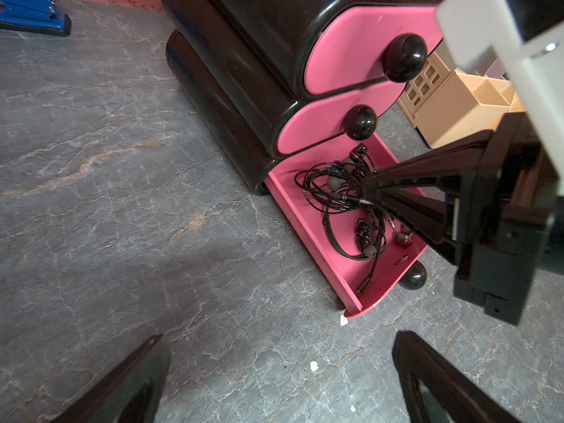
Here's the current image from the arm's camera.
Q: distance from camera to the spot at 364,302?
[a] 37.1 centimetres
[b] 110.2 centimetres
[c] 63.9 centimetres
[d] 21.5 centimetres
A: d
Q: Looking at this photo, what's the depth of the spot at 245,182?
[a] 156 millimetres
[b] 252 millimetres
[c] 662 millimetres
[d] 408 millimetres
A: b
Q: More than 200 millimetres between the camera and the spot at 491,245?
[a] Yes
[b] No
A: b
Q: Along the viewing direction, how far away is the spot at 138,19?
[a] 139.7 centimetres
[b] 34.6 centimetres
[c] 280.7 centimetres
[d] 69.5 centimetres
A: b
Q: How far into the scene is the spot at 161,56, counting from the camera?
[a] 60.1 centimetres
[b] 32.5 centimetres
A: b
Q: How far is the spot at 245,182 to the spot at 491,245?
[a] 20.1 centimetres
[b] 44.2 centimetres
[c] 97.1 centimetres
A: a
